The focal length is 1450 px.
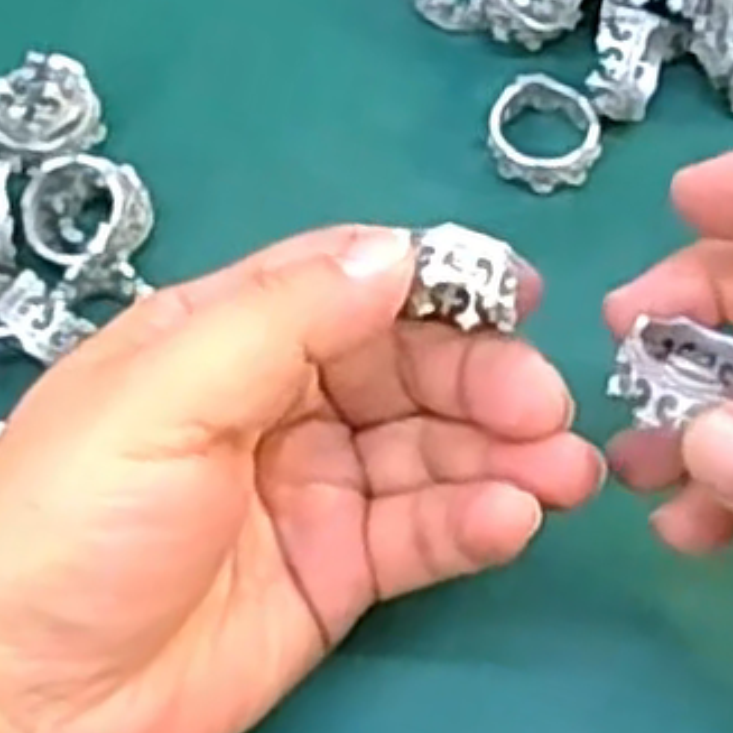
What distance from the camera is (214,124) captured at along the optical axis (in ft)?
1.24

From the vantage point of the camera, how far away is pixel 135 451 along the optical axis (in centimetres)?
23.5

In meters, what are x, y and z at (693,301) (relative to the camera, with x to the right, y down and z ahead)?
(0.061, -0.012, 0.265)

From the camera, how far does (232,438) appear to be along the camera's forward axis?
0.804 ft

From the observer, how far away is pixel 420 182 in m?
0.37

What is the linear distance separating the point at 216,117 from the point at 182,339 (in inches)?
5.89

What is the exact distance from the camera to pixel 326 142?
1.224ft

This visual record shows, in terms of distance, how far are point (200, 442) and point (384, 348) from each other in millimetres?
49

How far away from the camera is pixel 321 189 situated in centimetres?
36.6

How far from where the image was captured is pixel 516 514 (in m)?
0.25

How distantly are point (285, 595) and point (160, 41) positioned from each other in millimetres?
184

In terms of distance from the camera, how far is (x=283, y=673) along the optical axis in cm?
26.7

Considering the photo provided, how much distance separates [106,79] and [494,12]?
104 millimetres

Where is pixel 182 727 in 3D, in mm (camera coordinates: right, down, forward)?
(-31, 61, 256)

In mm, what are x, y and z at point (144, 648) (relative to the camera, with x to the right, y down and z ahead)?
(-36, 46, 247)

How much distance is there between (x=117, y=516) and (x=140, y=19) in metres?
0.20

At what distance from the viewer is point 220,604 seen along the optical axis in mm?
262

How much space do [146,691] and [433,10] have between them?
0.20m
